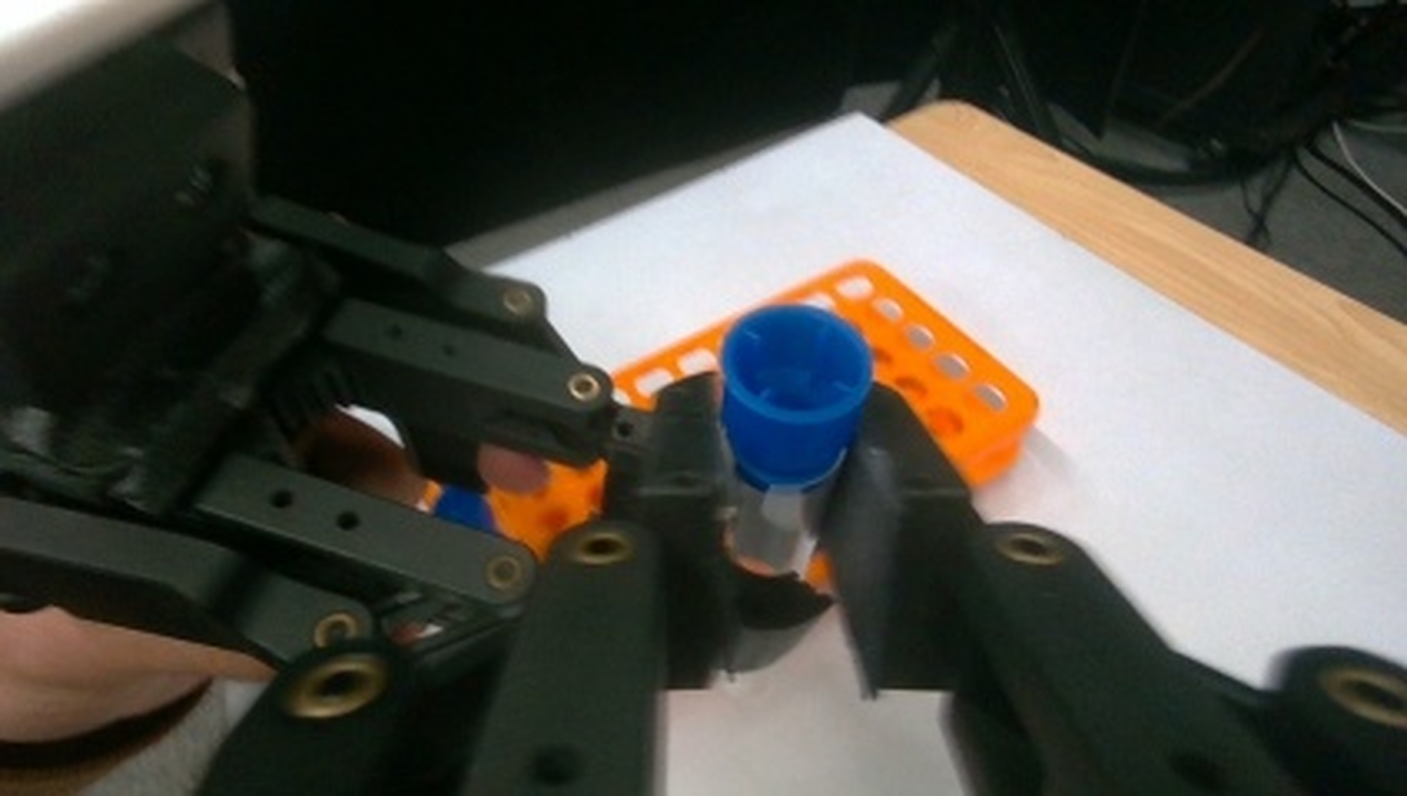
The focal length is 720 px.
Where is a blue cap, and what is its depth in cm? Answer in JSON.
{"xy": [798, 363], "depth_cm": 9.4}
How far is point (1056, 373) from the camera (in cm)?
36.9
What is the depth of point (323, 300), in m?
0.135
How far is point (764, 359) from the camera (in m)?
0.093
